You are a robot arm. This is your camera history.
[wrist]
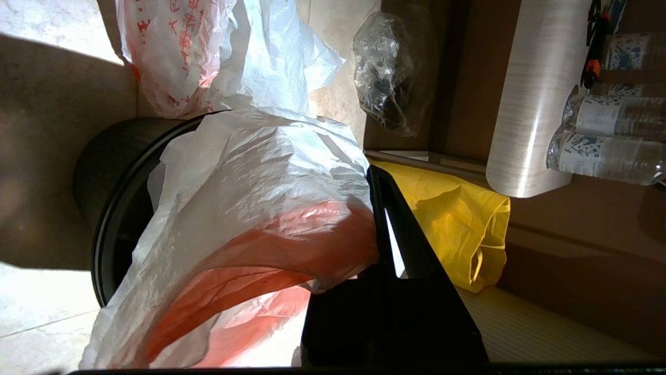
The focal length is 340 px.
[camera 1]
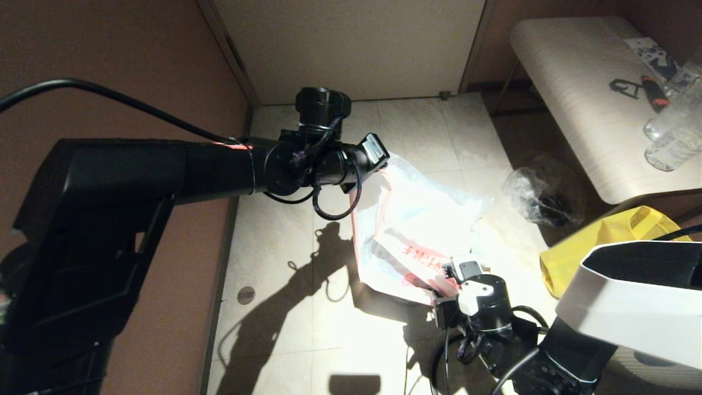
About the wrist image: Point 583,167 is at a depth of 22.6 inches.
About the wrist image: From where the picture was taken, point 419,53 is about 31.1 inches away.
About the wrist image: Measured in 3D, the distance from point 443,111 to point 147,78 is 32.1 inches.
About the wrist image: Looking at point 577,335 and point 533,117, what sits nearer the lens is point 533,117.
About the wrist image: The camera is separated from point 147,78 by 17.8 inches.
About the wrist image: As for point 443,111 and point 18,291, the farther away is point 443,111.
